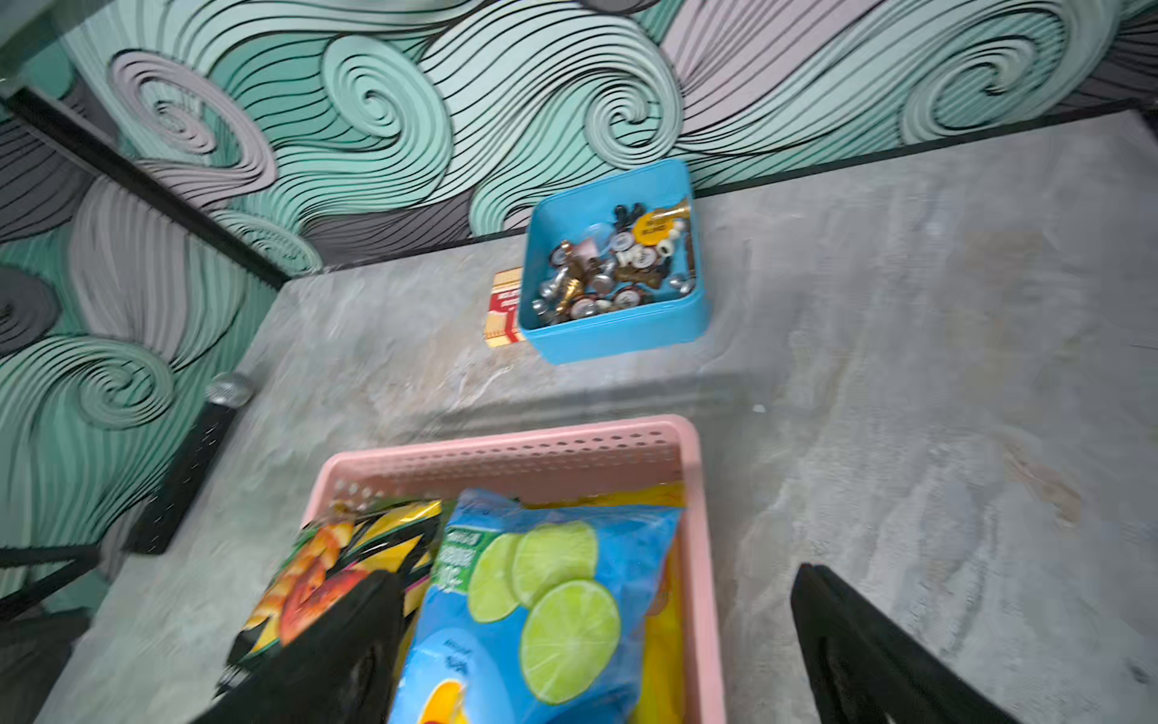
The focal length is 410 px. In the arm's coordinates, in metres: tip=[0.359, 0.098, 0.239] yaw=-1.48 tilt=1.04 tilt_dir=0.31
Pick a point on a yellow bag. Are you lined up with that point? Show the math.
Yellow bag: pixel (664, 626)
Where the gripper would land if lowered vertically: (689, 605)
Offset right in the image ≈ -0.019 m
Offset up in the image ≈ -0.009 m
Image right, in the arm's axes = (cos(yaw), sin(yaw)) = (cos(-1.48), sin(-1.48)) = (0.091, -0.996)
Image up, in the arm's axes = (-sin(yaw), cos(yaw)) = (0.996, 0.091)
Move = offset right × image right + offset up × image up = -0.019 × (0.091, -0.996) + (-0.009) × (0.996, 0.091) = (-0.011, 0.018) m
Target = tip + move = (0.359, 0.098) + (-0.011, 0.018) = (0.348, 0.116) m
Length of the move = √((-0.011)² + 0.018²) = 0.021 m
Lined up (within 0.02 m)? 0.021 ≥ 0.02, so no
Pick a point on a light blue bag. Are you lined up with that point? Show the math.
Light blue bag: pixel (539, 615)
Where the gripper would land if lowered vertically: (689, 605)
Offset right in the image ≈ -0.062 m
Offset up in the image ≈ -0.004 m
Image right, in the arm's axes = (cos(yaw), sin(yaw)) = (cos(-1.48), sin(-1.48)) = (0.091, -0.996)
Image up, in the arm's axes = (-sin(yaw), cos(yaw)) = (0.996, 0.091)
Move = offset right × image right + offset up × image up = -0.062 × (0.091, -0.996) + (-0.004) × (0.996, 0.091) = (-0.010, 0.061) m
Target = tip + move = (0.359, 0.098) + (-0.010, 0.061) = (0.349, 0.159) m
Length of the move = √((-0.010)² + 0.061²) = 0.062 m
Lined up (within 0.02 m)? 0.062 ≥ 0.02, so no
